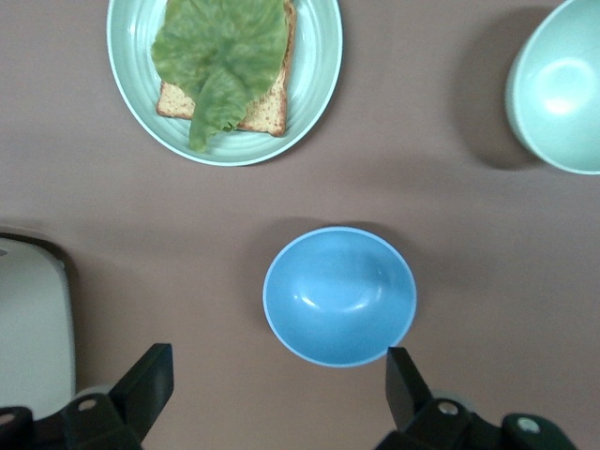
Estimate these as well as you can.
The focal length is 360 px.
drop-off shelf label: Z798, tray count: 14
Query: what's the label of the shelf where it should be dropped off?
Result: the drop-off shelf label is Z798.
Query: Exercise: find the lateral displacement from the fingertips to the point seen at 339,295. Measure in centimeters.
Result: 4.7 to the right
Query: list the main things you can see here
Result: plate, bread, lettuce, two bowls, a pale rounded object, black gripper fingers
Query: Compute the distance along the gripper's forward axis from the finger tips to the point seen at 339,295. Measure in centimeters.
Result: 20.1
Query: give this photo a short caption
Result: robot gripper above a table set with dishes
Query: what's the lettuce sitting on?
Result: a slice of bread on a plate
